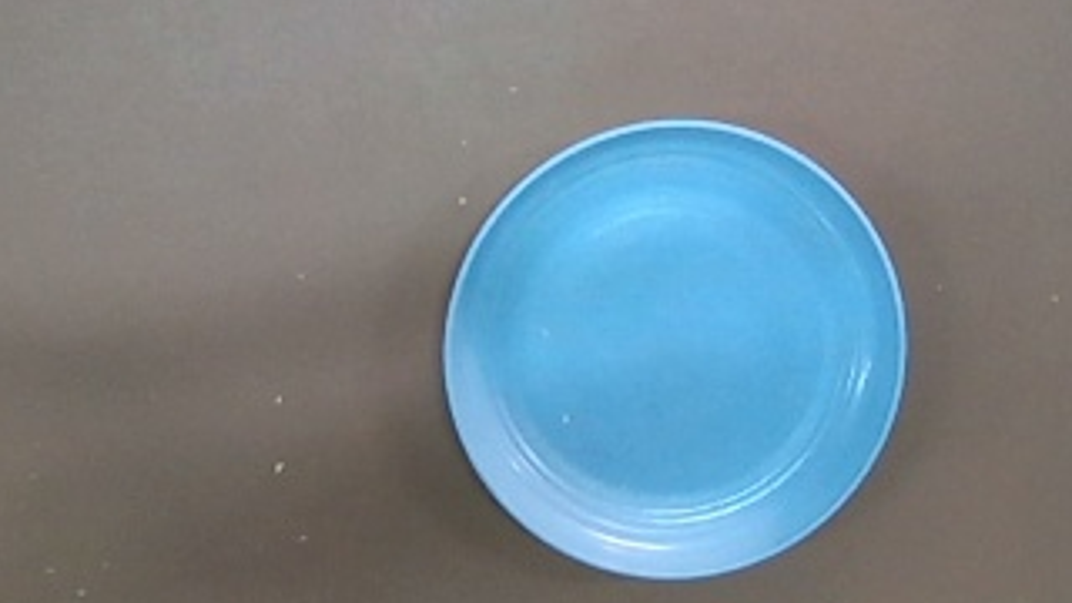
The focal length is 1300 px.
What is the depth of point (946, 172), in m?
0.579
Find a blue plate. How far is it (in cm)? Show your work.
Location: (678, 309)
Opposite edges: (447, 350), (906, 350)
Apparent size = 906 - 447 = 459 px
True size ≈ 19.7 cm
Distance = focal length * true size / apparent size = 1300 * 19.7 / 459 = 55.8 cm
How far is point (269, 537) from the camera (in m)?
0.573
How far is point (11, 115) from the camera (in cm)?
55.6
